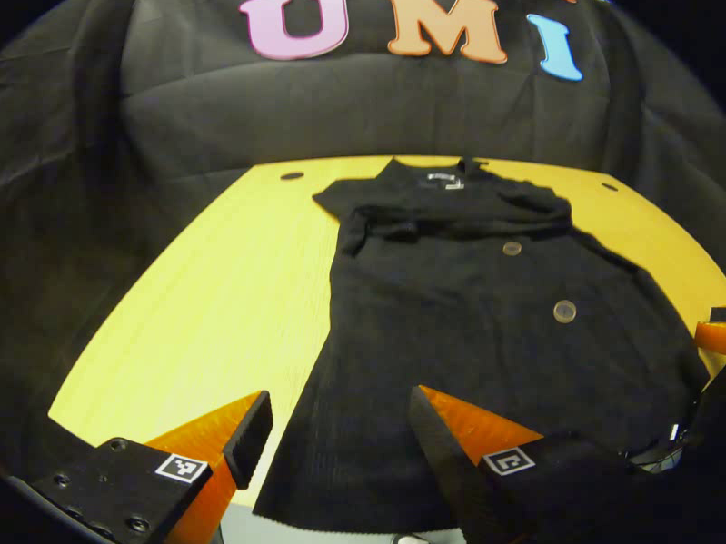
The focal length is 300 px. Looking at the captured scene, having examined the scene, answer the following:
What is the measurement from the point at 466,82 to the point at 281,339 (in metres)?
0.786

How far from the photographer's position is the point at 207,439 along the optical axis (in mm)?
83

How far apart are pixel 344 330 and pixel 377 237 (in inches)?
5.70

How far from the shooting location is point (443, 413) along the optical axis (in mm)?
114

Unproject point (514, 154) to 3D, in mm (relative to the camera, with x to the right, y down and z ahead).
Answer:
(452, -380, 692)

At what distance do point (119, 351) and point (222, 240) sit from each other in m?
0.222

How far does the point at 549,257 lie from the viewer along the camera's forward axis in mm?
284

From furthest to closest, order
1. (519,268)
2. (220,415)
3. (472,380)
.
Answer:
(519,268) → (472,380) → (220,415)

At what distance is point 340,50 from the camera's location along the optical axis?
51.4cm

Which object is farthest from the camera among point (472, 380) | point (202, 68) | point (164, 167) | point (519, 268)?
point (164, 167)

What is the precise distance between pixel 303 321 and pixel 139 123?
0.878 meters

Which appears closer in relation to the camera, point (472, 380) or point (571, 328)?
point (472, 380)

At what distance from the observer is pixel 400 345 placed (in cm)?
20.5

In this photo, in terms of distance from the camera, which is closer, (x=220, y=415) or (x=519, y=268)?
(x=220, y=415)

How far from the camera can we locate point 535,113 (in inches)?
23.27

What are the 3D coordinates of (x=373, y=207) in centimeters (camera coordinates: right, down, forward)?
(1.4, -8.5, 32.7)

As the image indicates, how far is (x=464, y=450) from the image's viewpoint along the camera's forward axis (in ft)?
0.272

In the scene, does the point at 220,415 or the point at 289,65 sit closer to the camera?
the point at 220,415

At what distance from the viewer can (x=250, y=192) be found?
52.1cm

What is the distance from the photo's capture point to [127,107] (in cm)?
50.4

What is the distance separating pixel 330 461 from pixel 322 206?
37.7 cm

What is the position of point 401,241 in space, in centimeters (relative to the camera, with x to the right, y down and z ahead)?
(4.3, -3.9, 32.1)

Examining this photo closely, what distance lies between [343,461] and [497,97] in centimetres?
87.8
